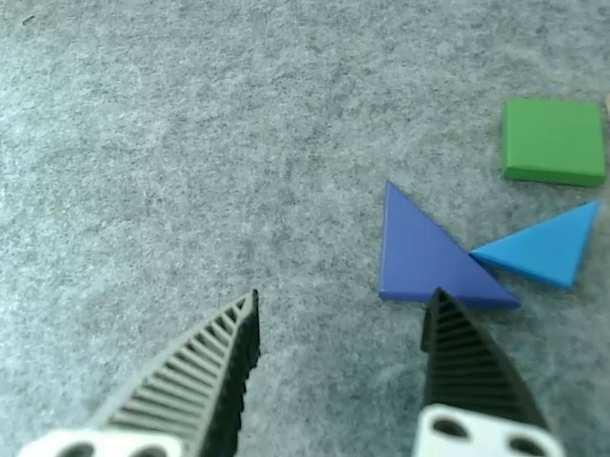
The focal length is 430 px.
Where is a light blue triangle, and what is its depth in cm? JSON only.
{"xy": [543, 249], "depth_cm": 13.4}
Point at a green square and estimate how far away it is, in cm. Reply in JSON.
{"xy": [553, 139], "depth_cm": 14.7}
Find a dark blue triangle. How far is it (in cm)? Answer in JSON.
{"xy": [419, 257], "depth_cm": 14.0}
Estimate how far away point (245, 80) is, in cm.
19.2
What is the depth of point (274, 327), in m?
0.152
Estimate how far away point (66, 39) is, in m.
0.233
